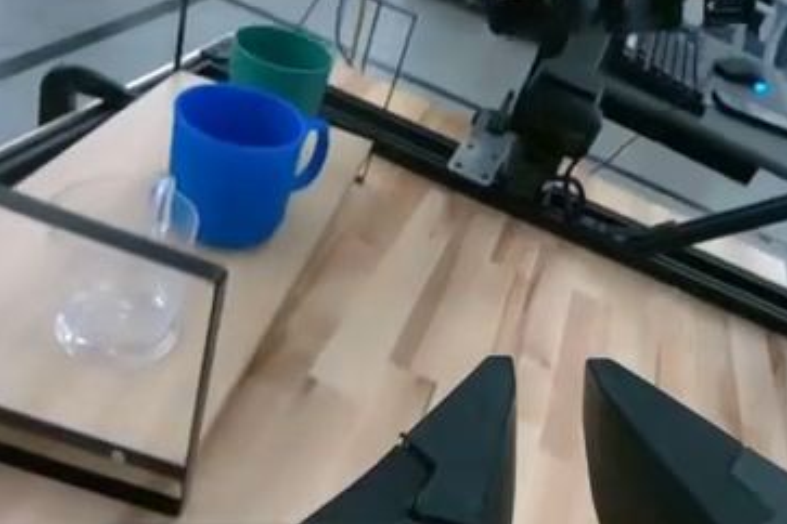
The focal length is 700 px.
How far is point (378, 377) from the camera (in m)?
0.521
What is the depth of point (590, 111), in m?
0.699
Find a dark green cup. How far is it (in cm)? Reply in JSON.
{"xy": [267, 44], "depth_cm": 57.3}
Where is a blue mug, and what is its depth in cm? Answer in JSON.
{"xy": [228, 159], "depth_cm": 44.4}
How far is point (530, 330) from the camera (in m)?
0.629
